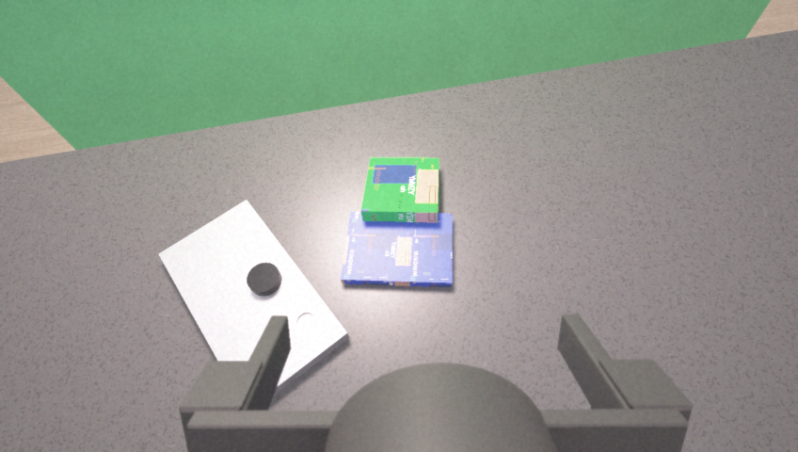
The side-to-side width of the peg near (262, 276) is 3.2cm.
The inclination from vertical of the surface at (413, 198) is 81°.
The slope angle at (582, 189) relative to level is 0°.
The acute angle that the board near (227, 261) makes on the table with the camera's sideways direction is 51°.
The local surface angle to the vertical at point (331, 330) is 90°.
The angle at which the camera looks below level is 58°.
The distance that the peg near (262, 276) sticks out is 1.0cm.
